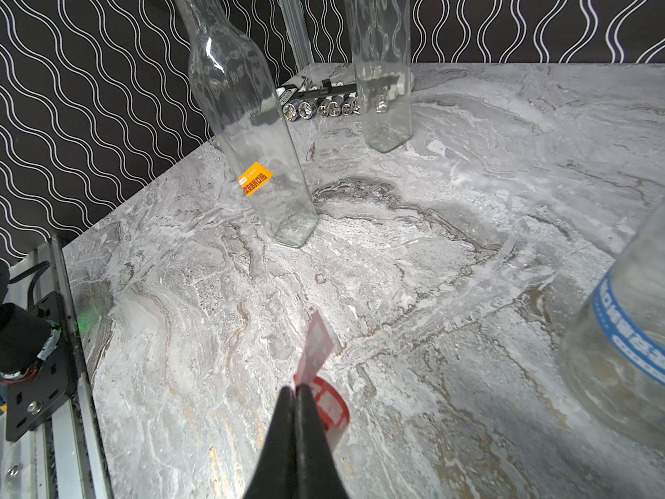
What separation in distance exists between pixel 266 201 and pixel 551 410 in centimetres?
26.6

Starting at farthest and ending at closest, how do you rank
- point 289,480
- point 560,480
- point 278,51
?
point 278,51 → point 560,480 → point 289,480

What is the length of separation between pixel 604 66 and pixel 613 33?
5.8 centimetres

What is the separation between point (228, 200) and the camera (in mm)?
432

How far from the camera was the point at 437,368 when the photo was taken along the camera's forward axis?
227 mm

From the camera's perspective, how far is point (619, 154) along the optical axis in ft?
1.04

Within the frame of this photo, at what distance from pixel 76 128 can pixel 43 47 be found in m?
0.12

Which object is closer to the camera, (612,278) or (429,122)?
(612,278)

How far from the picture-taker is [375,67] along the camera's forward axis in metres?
0.34

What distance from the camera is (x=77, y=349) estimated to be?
30.9 centimetres

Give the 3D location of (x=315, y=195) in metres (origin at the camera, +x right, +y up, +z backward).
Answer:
(-0.026, 0.071, -0.390)

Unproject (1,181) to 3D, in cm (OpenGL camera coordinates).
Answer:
(-57.9, 11.1, -41.3)

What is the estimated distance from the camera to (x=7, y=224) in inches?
17.21

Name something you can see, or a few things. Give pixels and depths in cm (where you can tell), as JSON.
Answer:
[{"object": "orange label", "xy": [255, 177], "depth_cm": 26.0}, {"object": "blue band", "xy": [644, 345]}, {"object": "peeled red-and-white label", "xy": [316, 345]}]

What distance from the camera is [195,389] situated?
25.1 centimetres

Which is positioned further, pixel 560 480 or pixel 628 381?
pixel 560 480

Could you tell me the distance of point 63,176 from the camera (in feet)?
1.56

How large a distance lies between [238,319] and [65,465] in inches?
7.65
